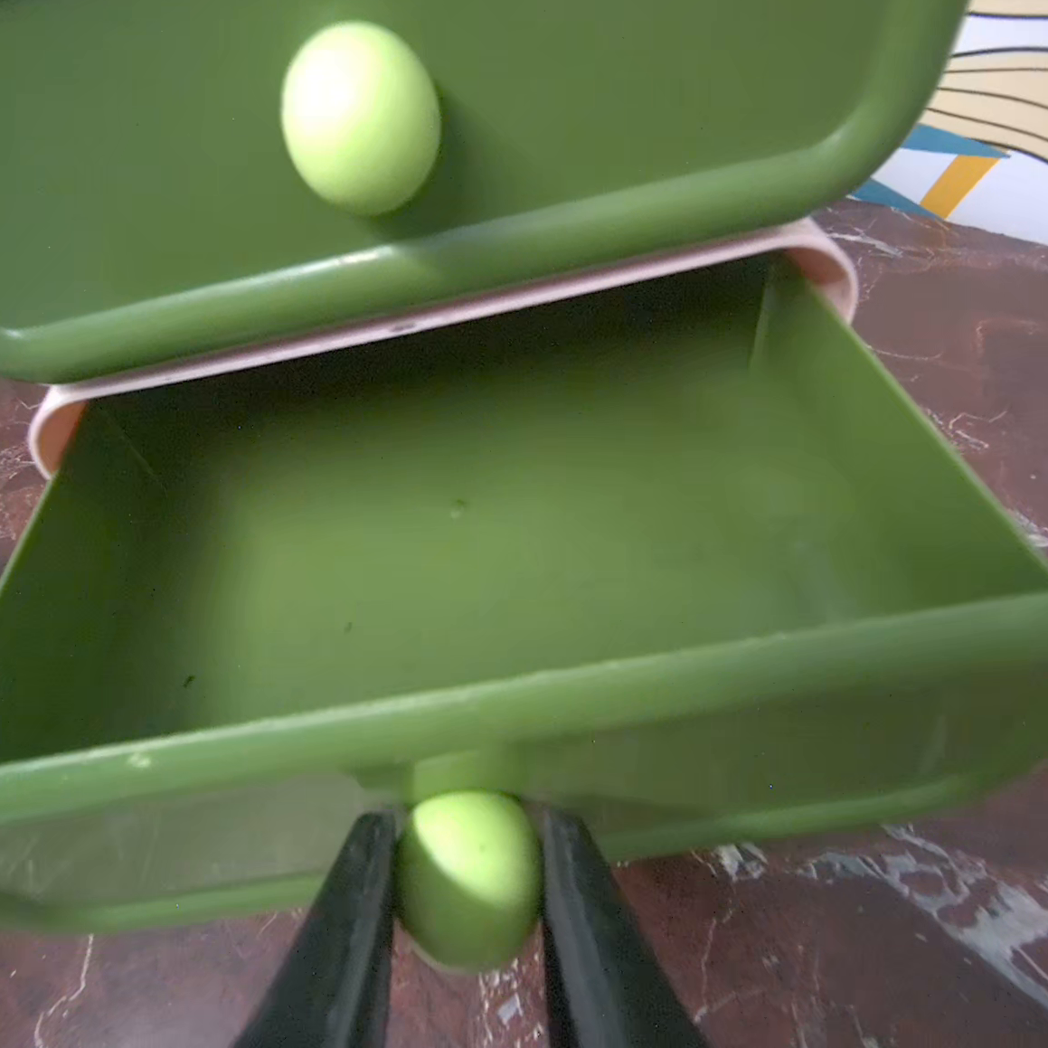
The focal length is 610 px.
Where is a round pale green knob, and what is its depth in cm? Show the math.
Pixel: (362, 118)
Edge pixels: (281, 118), (440, 118)
Size in the image = 440 - 281 = 159 px
Actual size ≈ 2.4 cm
Depth = focal length · actual size / size in the image = 610 · 2.4 / 159 = 9.2 cm
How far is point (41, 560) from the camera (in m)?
0.134
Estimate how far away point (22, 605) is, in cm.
12.7
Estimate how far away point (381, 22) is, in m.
0.092
